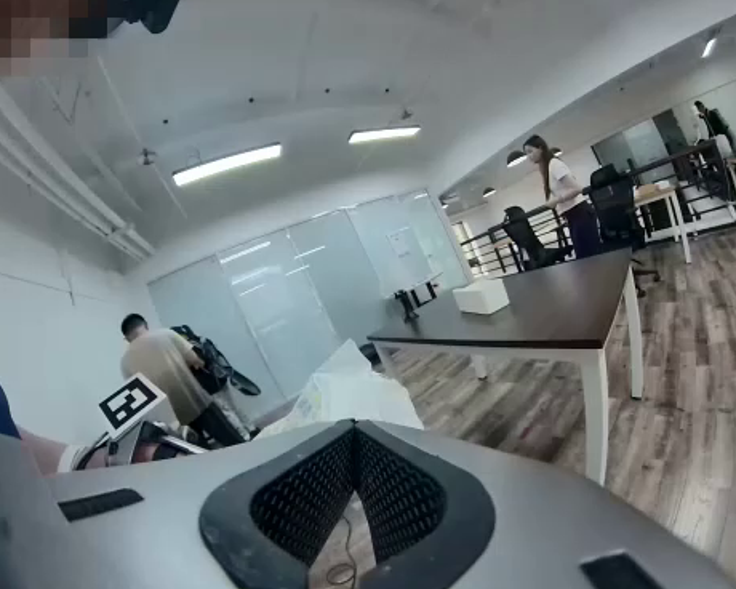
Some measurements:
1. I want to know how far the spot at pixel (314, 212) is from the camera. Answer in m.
approximately 3.72 m
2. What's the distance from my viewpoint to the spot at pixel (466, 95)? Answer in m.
approximately 3.30 m
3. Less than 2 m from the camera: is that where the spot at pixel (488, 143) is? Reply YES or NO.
NO
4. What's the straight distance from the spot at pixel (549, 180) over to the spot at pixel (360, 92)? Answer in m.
approximately 2.90 m
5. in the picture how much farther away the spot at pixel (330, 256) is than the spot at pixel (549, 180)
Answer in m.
approximately 2.15 m
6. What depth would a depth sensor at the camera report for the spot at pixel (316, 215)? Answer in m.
approximately 3.72 m
